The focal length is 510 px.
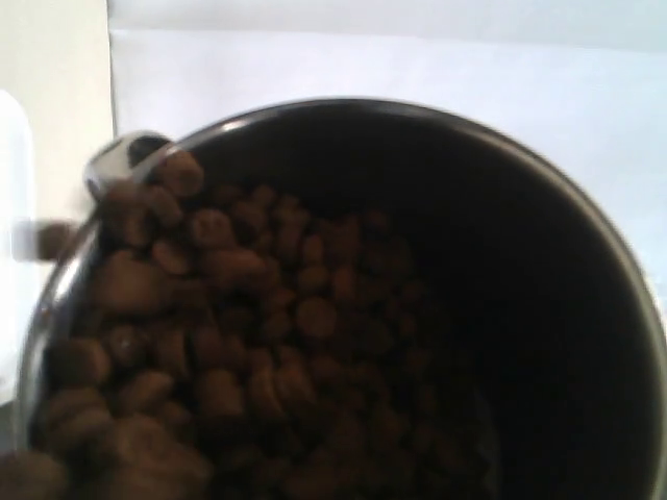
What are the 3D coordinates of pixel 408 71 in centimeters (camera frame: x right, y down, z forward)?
(7.6, -16.1, 51.9)

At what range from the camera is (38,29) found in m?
0.465

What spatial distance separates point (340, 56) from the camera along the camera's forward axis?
20.54 inches

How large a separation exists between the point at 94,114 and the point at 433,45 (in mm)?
361

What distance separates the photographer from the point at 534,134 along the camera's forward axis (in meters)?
0.525

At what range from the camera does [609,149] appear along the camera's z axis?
0.525 m

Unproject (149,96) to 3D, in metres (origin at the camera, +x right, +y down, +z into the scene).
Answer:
(-0.193, -0.142, 0.545)

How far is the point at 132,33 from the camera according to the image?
53.7cm

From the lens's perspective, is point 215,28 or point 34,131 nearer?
point 34,131

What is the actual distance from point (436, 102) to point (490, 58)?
0.066 metres

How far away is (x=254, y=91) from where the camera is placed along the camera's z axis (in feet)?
1.754

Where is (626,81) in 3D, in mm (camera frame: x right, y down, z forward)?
(290, -147, 511)

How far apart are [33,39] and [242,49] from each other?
0.186 m

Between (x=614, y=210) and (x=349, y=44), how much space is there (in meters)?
0.321

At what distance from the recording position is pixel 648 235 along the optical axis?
53.8 centimetres

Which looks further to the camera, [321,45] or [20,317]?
[321,45]

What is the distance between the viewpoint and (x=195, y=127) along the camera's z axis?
0.547 metres

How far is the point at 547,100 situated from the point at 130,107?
431 millimetres

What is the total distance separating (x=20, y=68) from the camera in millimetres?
440

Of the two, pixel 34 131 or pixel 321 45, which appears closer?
pixel 34 131

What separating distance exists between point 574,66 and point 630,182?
0.432ft
